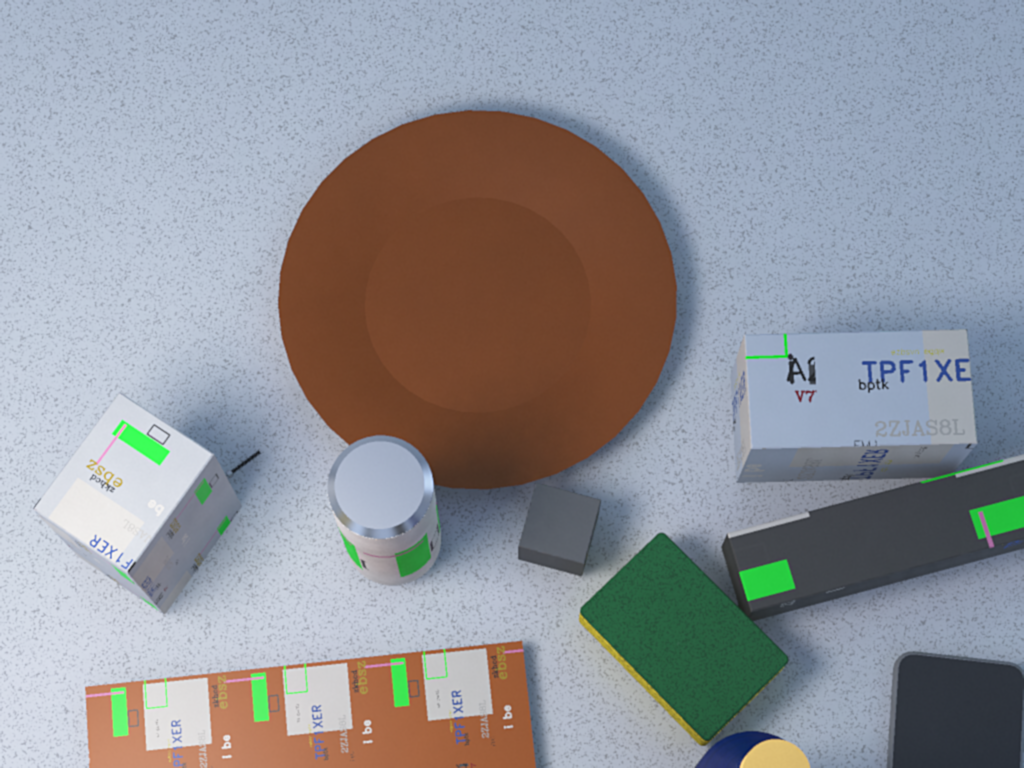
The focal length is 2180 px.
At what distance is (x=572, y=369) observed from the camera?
1.239 m

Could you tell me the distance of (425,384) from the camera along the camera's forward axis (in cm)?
123.8

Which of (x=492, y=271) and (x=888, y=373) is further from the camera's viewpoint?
(x=492, y=271)

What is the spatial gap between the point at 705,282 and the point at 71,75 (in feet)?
1.294

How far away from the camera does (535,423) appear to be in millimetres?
1226

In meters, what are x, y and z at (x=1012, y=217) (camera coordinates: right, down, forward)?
(0.291, -0.097, 1.269)

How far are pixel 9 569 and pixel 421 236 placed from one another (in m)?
0.299

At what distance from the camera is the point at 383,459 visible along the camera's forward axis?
3.581 feet

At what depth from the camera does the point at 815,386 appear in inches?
45.64

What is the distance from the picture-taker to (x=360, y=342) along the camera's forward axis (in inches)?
48.90

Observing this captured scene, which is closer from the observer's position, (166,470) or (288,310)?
(166,470)

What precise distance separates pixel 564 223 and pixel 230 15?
0.786 feet

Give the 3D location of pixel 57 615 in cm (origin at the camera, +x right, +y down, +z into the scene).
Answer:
(-25.1, 12.8, 120.5)

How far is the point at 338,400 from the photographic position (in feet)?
4.012

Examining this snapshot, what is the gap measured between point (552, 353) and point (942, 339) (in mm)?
221

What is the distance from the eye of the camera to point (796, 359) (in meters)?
1.163

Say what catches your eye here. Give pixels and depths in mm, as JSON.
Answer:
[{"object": "sponge", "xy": [682, 638], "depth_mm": 1171}]

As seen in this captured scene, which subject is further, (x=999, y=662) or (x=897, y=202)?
(x=897, y=202)
